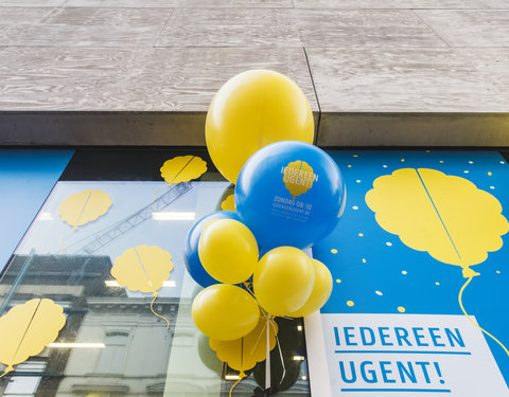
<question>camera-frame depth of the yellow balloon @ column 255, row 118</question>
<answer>about 274.8 cm</answer>
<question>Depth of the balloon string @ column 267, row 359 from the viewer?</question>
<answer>about 252.7 cm</answer>
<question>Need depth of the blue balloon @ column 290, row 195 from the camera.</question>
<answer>about 234.4 cm</answer>
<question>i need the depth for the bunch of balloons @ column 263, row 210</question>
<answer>about 238.8 cm</answer>
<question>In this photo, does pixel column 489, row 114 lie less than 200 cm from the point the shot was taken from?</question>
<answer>nope</answer>
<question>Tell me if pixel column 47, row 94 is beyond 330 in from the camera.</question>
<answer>nope</answer>
